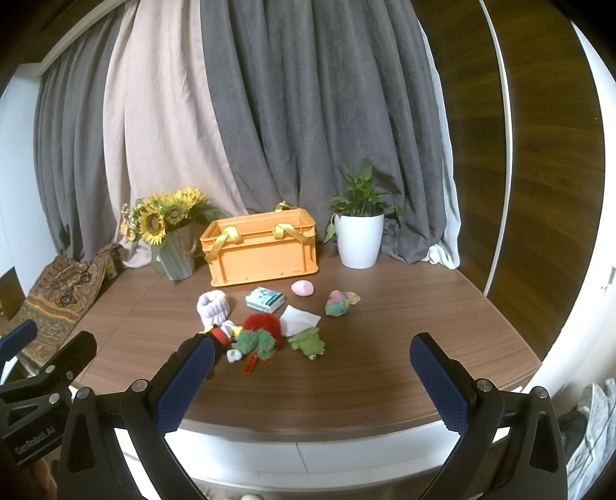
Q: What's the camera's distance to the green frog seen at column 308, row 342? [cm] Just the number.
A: 38.0
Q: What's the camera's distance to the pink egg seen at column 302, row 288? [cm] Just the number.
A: 53.5
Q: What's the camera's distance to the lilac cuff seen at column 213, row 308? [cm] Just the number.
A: 44.5
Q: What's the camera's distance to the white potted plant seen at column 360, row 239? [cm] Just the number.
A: 60.5
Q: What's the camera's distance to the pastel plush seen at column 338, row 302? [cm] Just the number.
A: 45.9
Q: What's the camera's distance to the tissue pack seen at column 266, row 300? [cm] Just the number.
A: 49.3
